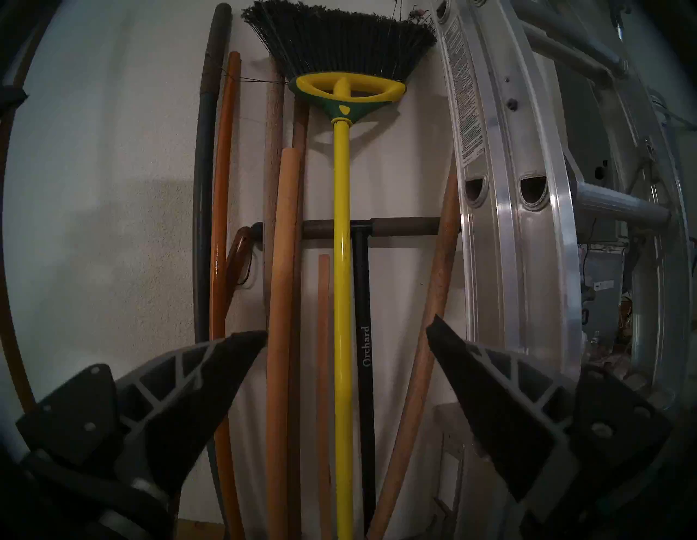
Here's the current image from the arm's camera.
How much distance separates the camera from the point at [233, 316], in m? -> 0.496 m
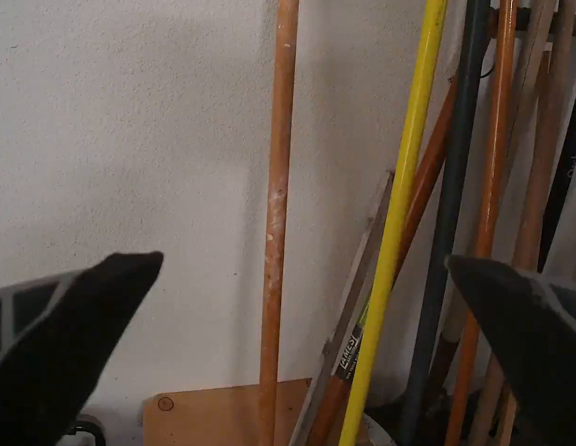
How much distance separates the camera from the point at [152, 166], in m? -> 0.608 m
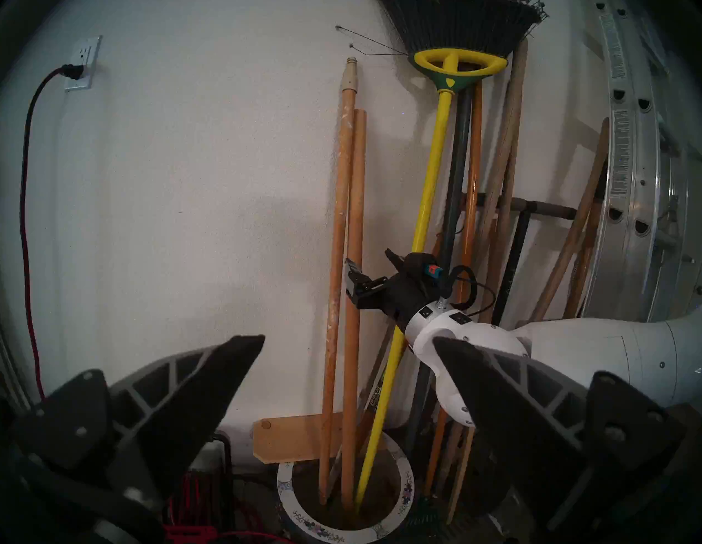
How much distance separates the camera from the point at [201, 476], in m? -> 0.684 m
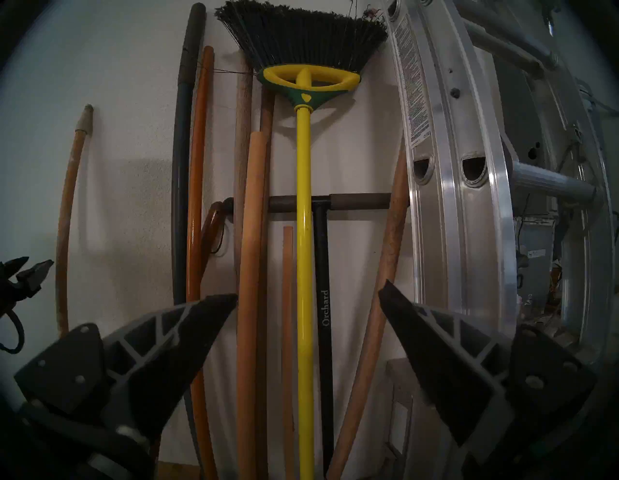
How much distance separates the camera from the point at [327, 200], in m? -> 0.468 m
